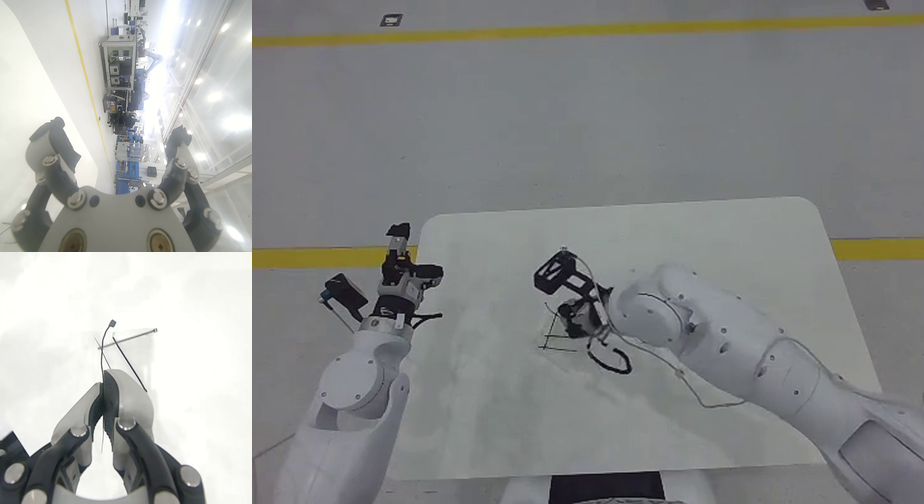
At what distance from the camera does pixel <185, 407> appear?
0.260 m
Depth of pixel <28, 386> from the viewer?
0.294 m
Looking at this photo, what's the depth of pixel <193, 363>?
0.253 m
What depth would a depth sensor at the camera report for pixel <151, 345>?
0.259 m
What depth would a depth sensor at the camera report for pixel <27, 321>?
0.282 m
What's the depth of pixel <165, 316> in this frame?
0.252 m
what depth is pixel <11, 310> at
0.284 m
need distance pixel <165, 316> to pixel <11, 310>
0.260 m
